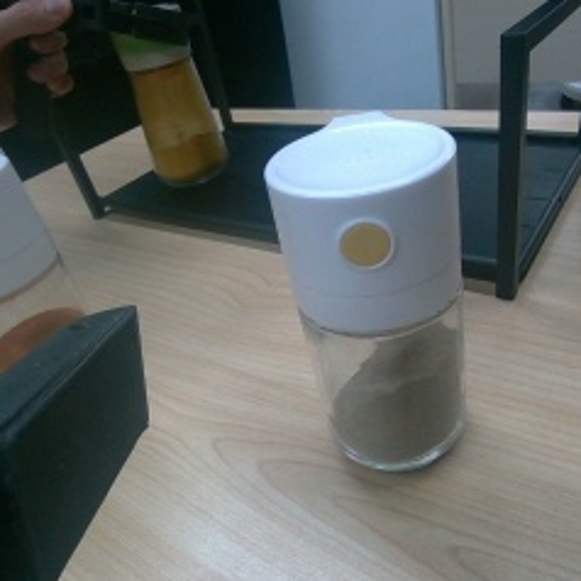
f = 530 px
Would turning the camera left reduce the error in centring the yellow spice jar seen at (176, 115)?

yes

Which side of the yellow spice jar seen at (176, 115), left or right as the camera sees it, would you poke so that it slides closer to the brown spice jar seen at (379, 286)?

left

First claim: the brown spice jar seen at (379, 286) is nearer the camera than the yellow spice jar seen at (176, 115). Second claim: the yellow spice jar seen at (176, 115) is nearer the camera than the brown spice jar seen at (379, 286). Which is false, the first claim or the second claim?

the second claim

